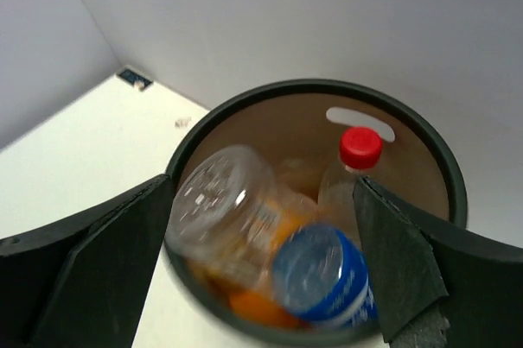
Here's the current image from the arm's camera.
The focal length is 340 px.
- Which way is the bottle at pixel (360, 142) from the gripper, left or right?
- Measured against the claw, the bottle at pixel (360, 142) lies right.
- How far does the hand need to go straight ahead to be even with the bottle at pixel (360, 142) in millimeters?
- The approach depth from the fingertips to the bottle at pixel (360, 142) is about 80 millimeters.
